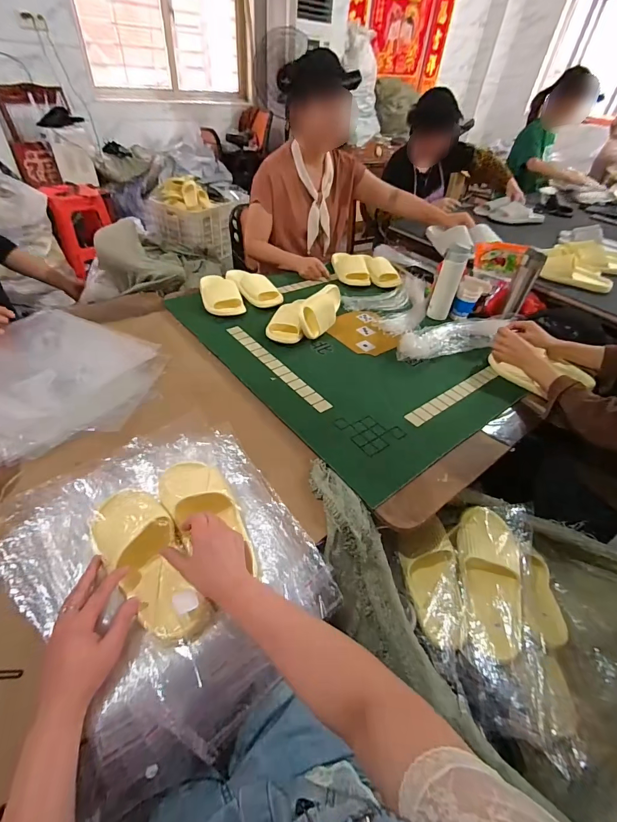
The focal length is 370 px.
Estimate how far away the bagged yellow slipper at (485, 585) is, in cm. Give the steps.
Edges: (486, 507), (493, 660)
True span parallel to the image plane ≈ 28.1 cm
Span in the image = √((493 - 486)² + (660 - 507)²) = 153 px
Depth = focal length × true span / span in the image = 370 × 28.1 / 153 = 68.0 cm
